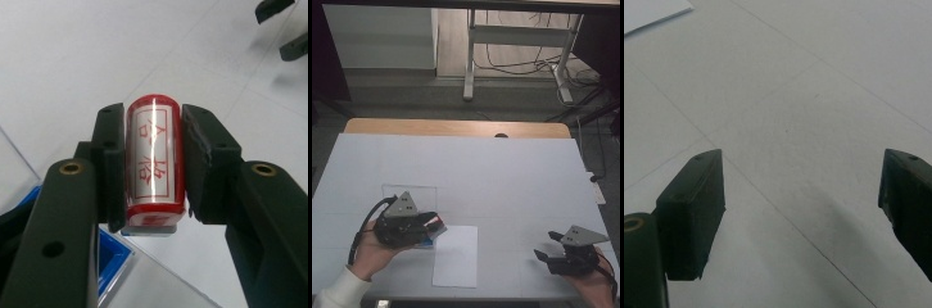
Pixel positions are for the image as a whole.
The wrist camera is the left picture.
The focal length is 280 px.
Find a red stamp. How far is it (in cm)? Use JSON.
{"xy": [153, 159], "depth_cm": 10.2}
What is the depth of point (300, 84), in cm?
30.6
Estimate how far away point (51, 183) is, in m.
0.073
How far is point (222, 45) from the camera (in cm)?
33.0
